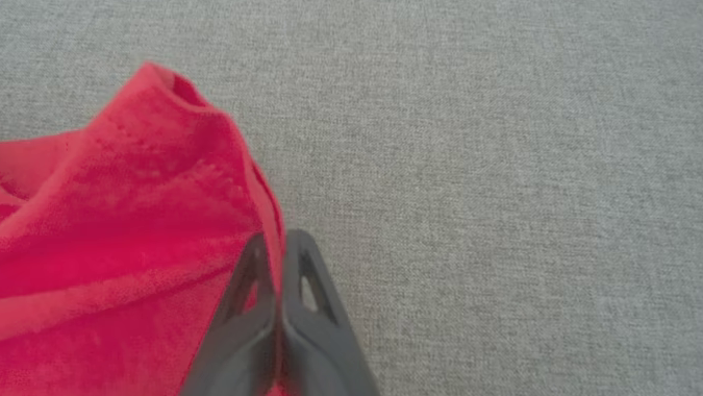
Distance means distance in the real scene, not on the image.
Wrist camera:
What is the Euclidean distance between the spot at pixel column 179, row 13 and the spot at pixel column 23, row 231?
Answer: 12.9 centimetres
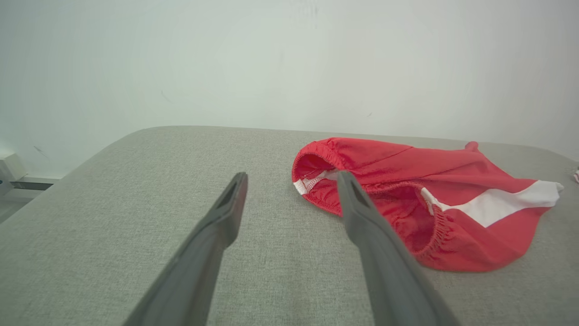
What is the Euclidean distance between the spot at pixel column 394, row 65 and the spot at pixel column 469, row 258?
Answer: 53.3 centimetres
